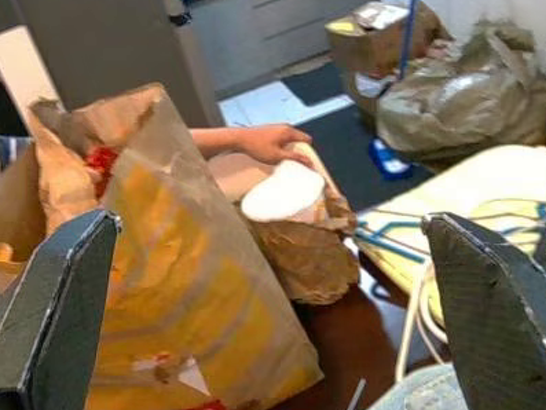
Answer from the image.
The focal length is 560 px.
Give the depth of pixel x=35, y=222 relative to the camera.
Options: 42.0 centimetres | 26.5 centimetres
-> 42.0 centimetres
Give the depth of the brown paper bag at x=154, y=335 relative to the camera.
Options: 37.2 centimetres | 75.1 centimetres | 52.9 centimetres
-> 37.2 centimetres
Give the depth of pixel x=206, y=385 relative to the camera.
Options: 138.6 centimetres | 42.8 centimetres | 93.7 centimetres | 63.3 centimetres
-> 42.8 centimetres
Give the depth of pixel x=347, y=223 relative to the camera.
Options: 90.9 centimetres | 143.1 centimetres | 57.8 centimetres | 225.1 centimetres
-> 57.8 centimetres
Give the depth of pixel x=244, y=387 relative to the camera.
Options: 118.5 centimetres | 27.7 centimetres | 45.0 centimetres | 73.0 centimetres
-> 45.0 centimetres
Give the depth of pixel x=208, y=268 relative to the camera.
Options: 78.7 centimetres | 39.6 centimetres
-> 39.6 centimetres
